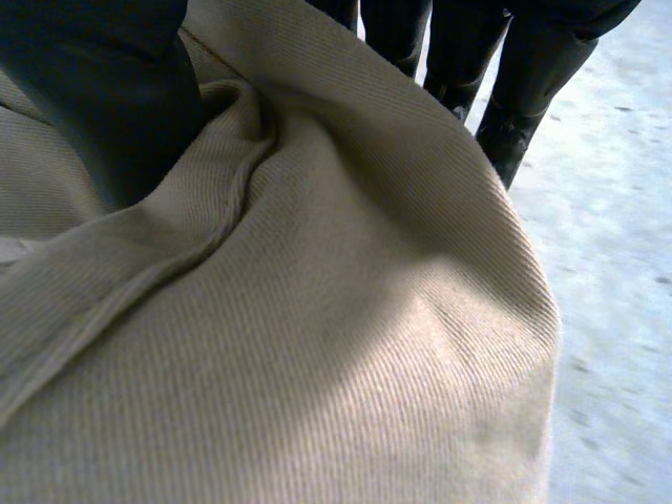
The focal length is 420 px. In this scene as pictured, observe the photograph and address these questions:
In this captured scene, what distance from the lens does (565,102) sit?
0.670m

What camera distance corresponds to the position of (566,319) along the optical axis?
489 mm

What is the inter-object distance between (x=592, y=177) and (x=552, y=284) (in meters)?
0.204

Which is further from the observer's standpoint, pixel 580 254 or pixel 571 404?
pixel 580 254

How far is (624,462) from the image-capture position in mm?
421

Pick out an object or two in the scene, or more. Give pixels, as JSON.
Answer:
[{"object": "beige ribbed-knit cloth", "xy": [315, 314]}]

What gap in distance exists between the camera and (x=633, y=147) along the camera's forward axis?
25.10 inches

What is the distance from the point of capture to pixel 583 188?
0.588m

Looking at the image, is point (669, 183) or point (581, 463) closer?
point (581, 463)

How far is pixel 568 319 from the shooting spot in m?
0.489

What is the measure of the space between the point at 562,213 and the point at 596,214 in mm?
52

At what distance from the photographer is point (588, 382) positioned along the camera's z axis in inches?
17.96

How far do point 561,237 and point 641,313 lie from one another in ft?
0.420

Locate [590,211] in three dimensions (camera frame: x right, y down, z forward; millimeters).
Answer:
(358, -51, 569)

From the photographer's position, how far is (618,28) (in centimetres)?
78.8

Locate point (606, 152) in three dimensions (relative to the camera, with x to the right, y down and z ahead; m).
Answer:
(0.419, -0.146, 0.626)

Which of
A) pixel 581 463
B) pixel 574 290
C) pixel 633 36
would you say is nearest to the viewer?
pixel 581 463

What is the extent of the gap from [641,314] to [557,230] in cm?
13.9
